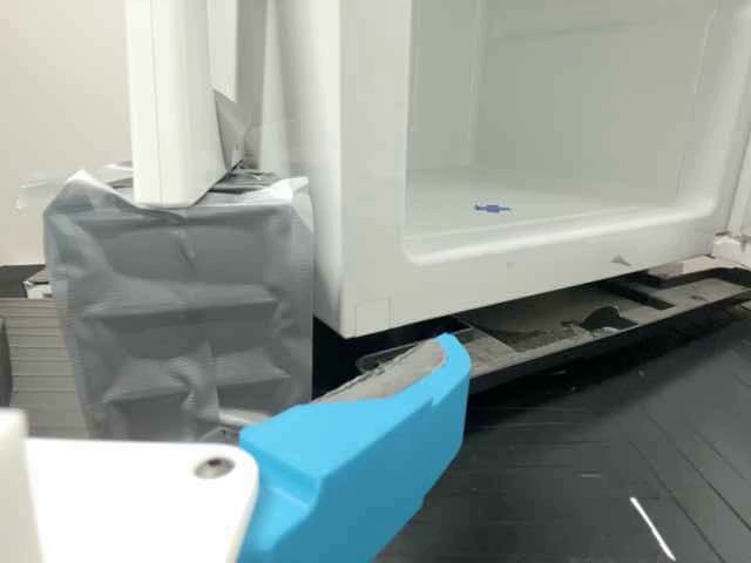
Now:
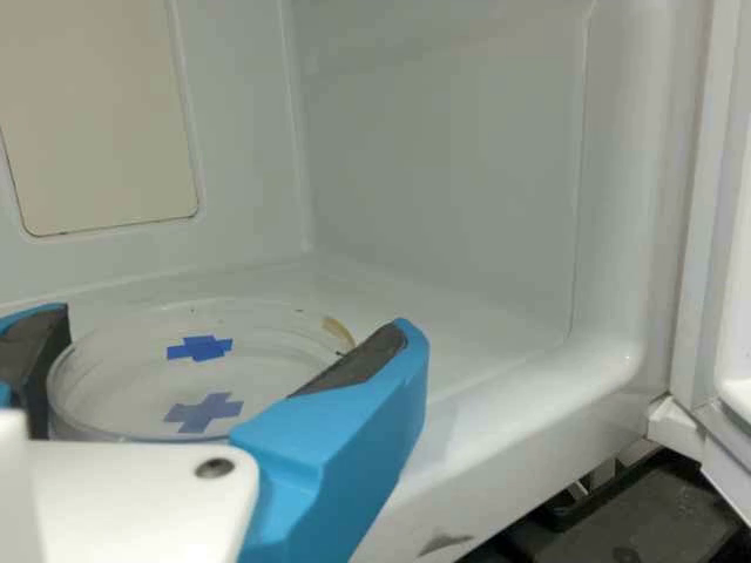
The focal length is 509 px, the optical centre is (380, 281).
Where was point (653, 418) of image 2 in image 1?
[716, 243]
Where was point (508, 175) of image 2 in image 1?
[648, 104]
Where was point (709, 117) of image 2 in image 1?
out of view
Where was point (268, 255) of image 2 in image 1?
[442, 163]
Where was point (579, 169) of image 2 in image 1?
[695, 100]
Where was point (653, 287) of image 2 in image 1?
[728, 166]
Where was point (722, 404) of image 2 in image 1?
out of view
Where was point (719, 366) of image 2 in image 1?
out of view
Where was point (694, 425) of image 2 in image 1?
[739, 243]
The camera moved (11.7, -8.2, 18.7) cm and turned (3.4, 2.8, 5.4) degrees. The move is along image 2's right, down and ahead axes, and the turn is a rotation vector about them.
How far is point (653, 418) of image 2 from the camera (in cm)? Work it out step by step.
Same point in image 1: (716, 243)
Lens distortion: small
Without the rotation = (716, 243) rotated by (-3.4, -2.8, -5.4) degrees = (677, 245)
Shift in y = 245 - 418 = -173 px
Pixels from centre = 245 - 281 = -36 px
Depth = (focal length · move down - pixels from centre · move ahead) / shift = (509 · (-8.2) - (-36) · 18.7) / (-173) = (-4173.8 - (-673.2)) / (-173) = -3500.6 / (-173) = 20.2 cm
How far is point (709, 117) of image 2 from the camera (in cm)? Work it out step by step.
Same point in image 1: out of view, so can't triangulate
Depth by eye ≈ 16.4 cm
